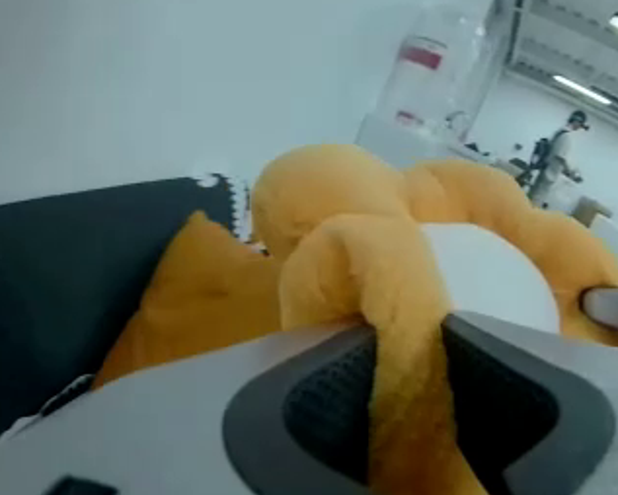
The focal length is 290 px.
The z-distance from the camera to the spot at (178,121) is 51 cm.
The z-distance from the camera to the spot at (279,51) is 57 cm.
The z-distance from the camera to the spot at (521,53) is 374 cm.
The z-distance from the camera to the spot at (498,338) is 9 cm.
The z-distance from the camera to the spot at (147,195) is 52 cm.
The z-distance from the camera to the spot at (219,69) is 50 cm.
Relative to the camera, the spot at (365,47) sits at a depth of 78 cm.
